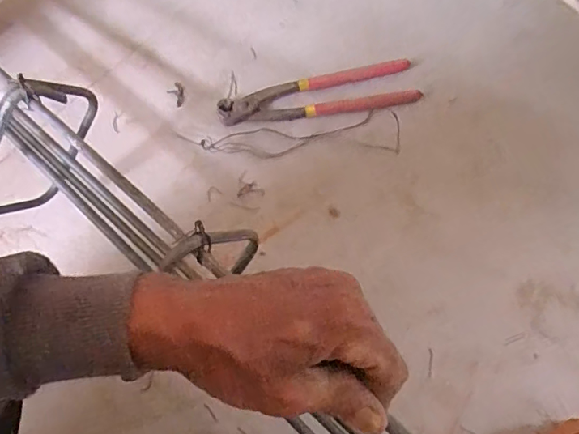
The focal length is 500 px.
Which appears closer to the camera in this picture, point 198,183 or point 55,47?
point 198,183

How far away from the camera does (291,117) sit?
1.814 ft

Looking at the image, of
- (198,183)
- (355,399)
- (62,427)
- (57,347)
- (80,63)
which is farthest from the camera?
(80,63)

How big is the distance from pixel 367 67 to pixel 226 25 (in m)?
0.18

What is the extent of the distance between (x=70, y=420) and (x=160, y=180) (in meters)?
0.24

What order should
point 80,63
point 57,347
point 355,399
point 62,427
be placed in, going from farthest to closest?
point 80,63 → point 62,427 → point 355,399 → point 57,347

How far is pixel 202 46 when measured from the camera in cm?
60.4

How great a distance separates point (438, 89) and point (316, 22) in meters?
0.17

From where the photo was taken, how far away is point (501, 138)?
22.09 inches

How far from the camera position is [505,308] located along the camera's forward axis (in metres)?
0.49

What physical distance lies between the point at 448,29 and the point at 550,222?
269 millimetres

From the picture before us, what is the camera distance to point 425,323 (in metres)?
0.48

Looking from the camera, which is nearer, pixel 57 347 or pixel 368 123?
pixel 57 347

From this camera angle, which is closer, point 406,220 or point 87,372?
point 87,372

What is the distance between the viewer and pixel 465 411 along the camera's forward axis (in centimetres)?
45.3

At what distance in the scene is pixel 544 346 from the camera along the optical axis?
18.90 inches

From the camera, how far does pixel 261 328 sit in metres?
0.23

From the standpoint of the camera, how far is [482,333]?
48.2cm

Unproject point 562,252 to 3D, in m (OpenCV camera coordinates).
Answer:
(0.279, 0.036, 0.513)

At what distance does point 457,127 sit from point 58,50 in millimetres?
469

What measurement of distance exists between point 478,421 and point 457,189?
22.9cm

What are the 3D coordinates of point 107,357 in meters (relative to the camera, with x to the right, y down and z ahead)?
(-0.088, 0.068, 0.242)

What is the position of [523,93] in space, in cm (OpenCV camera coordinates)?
(27.3, -14.4, 58.6)
